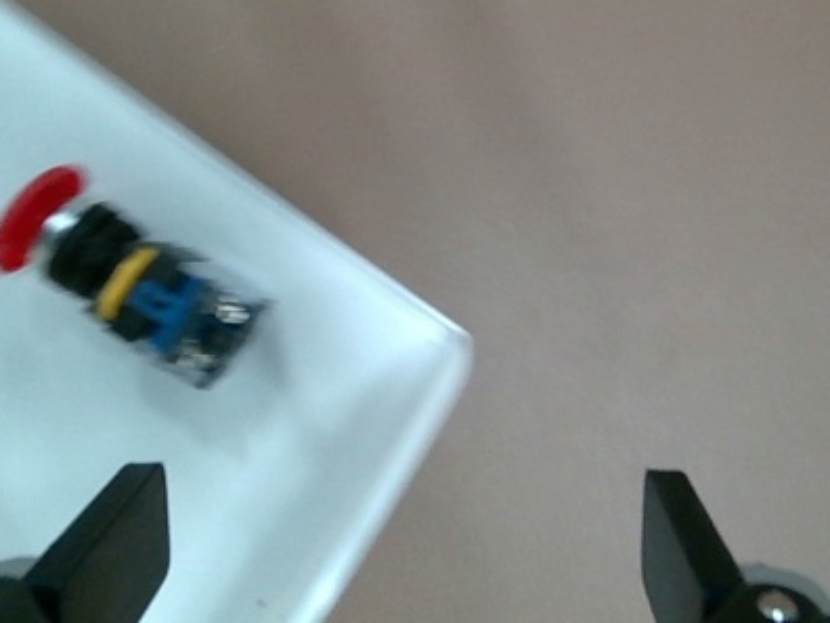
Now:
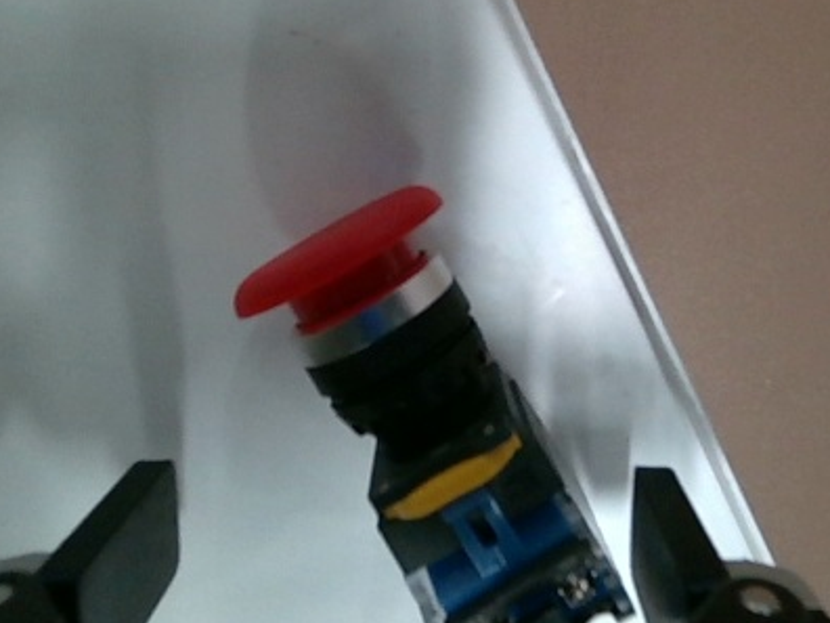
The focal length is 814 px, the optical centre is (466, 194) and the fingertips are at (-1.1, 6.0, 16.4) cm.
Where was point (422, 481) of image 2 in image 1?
[107, 290]
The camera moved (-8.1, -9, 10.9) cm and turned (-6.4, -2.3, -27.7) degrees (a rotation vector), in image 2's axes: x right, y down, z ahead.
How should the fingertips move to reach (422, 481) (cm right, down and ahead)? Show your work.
In image 1: (107, 290)
Lens distortion: small
Without the rotation = (107, 290) rotated by (6.4, 2.3, 27.7) degrees = (161, 34)
Parallax in y = 34 - 481 = -447 px
Pixels from centre = 34 - 194 = -160 px
Depth = (focal length * move down - pixels from centre * move ahead) / parallax = (814 * (-9) - (-160) * 10.9) / (-447) = (-7326 - (-1744)) / (-447) = -5582 / (-447) = 12.5 cm
Right of the camera = (x - centre x) * depth / focal length = (422 - 466) * 12.5 / 814 = -0.7 cm
Down from the camera = (y - centre y) * depth / focal length = (481 - 194) * 12.5 / 814 = 4.4 cm
From the fingertips = (right, down, depth) - fingertips = (-0.7, 4.4, 12.5) - (-1.1, 6.0, 16.4) = (0.4, -1.6, -3.9) cm
Between the fingers? no
